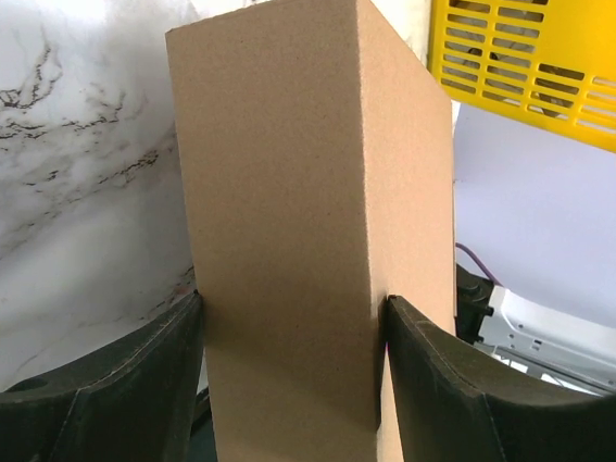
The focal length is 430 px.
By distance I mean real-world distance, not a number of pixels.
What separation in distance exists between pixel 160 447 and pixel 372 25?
0.399ft

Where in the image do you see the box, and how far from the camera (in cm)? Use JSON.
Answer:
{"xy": [302, 232], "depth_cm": 11.9}

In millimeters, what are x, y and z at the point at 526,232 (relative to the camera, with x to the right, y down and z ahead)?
(413, 2, 794)

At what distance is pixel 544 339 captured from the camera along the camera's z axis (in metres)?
0.49

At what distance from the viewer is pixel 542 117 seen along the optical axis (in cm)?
45.0

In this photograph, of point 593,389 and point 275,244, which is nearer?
point 275,244

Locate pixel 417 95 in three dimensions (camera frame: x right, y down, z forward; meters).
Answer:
(0.046, -0.057, 0.180)

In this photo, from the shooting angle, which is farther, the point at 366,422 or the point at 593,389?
the point at 593,389

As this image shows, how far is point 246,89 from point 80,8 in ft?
0.25

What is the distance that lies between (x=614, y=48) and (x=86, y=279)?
0.45 metres

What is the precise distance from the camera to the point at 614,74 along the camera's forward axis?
15.12 inches

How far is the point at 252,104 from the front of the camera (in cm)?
12.0

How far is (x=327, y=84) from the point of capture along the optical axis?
0.366 ft

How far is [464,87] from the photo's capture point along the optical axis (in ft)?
1.59

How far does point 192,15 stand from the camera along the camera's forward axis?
0.19 meters

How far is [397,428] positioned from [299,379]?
0.04 m

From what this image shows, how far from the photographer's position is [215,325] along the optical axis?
13.4 centimetres

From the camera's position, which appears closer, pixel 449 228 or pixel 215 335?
pixel 215 335
